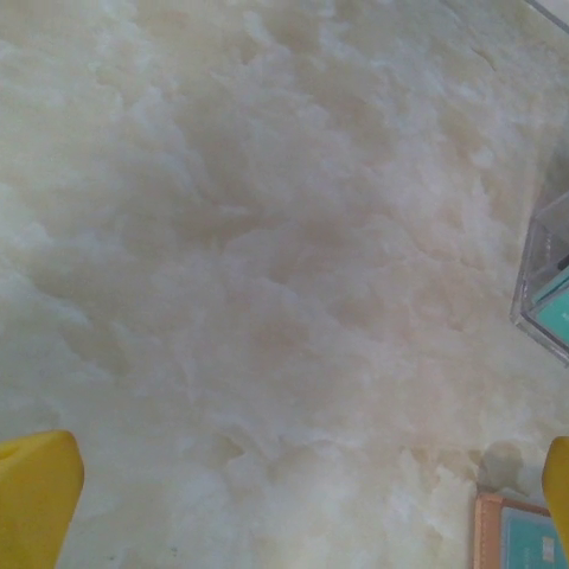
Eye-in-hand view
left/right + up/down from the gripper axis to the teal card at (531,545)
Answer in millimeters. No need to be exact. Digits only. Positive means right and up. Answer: +109, -143
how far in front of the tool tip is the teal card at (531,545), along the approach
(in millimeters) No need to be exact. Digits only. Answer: 81
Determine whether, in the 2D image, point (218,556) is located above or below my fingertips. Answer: below
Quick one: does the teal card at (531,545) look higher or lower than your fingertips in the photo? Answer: lower
